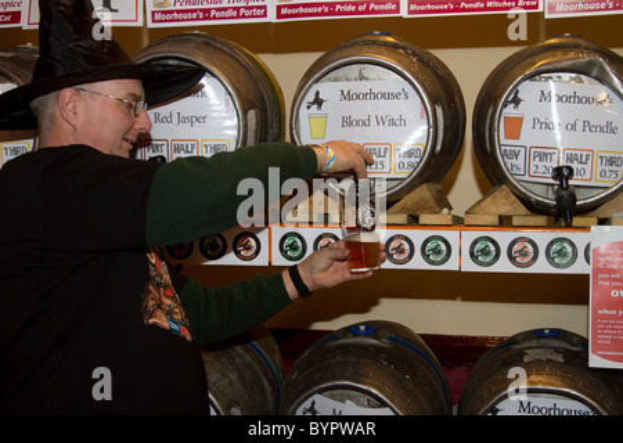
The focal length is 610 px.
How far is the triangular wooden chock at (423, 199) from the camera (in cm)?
213.5
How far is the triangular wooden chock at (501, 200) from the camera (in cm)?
208.8
